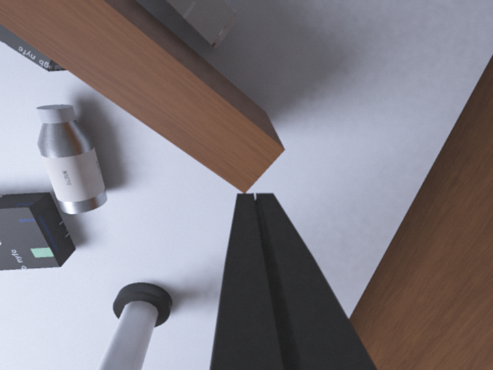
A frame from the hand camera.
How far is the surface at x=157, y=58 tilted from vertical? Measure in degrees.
About 90°
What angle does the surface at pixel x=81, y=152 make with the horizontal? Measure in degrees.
About 61°
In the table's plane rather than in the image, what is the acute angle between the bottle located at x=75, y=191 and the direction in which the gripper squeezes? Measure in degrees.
About 89°
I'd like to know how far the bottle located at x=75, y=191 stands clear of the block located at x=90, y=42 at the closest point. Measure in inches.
About 2.9in
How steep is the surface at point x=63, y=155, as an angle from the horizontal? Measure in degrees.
About 21°
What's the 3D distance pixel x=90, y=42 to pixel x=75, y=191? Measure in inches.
About 7.3in
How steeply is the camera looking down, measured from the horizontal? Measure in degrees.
About 63°
